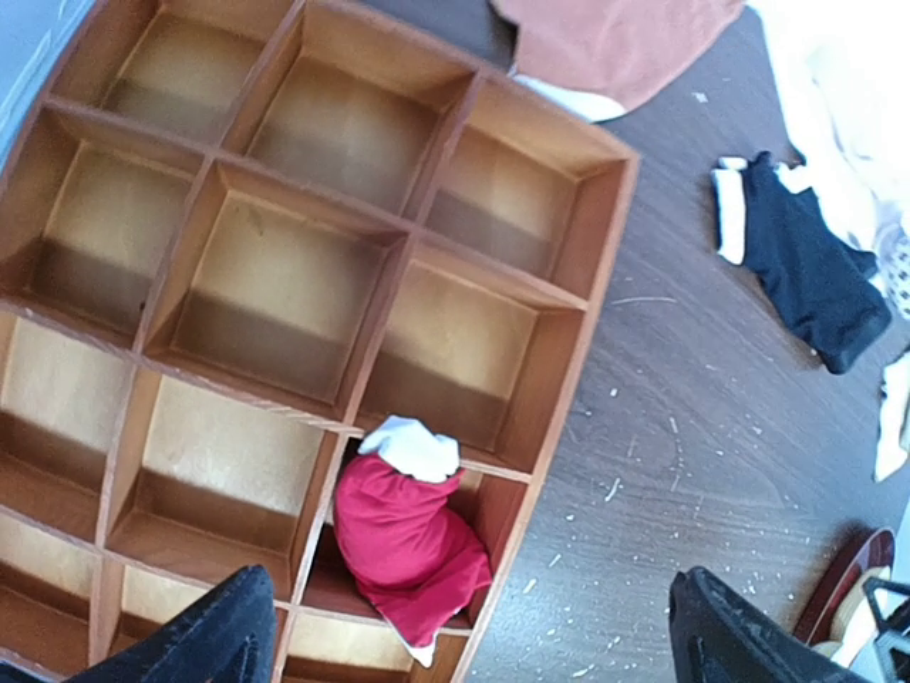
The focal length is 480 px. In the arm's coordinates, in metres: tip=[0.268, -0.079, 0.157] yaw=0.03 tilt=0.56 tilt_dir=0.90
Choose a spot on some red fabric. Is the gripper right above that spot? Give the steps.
Red fabric: pixel (418, 562)
Going straight down, the gripper lands at: (386, 486)
Error right in the picture: about 0.014 m
Error up in the picture: about -0.038 m
Picture right, in the arm's axes = (cos(yaw), sin(yaw)) = (cos(0.03), sin(0.03)) = (1.000, 0.030)
Picture up, in the arm's axes = (-sin(yaw), cos(yaw)) = (-0.030, 1.000)
Move = error right * picture right + error up * picture up = 0.014 * (1.000, 0.030) + (-0.038) * (-0.030, 1.000) = (0.015, -0.038) m
New position = tip + move = (0.268, -0.079) + (0.015, -0.038) = (0.283, -0.117) m
Length of the move = sqrt(0.015^2 + (-0.038)^2) = 0.041 m
Lined up (within 0.02 m)? 0.041 >= 0.02, so no
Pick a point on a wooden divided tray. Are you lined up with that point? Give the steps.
Wooden divided tray: pixel (292, 224)
Going straight down, the gripper lands at: (386, 486)
Error right in the picture: about -0.037 m
Error up in the picture: about 0.113 m
Picture right, in the arm's axes = (cos(yaw), sin(yaw)) = (cos(0.03), sin(0.03)) = (1.000, 0.030)
Picture up, in the arm's axes = (-sin(yaw), cos(yaw)) = (-0.030, 1.000)
Move = error right * picture right + error up * picture up = -0.037 * (1.000, 0.030) + 0.113 * (-0.030, 1.000) = (-0.040, 0.112) m
New position = tip + move = (0.268, -0.079) + (-0.040, 0.112) = (0.228, 0.033) m
Length of the move = sqrt((-0.040)^2 + 0.112^2) = 0.119 m
Lined up (within 0.02 m)? 0.119 >= 0.02, so no
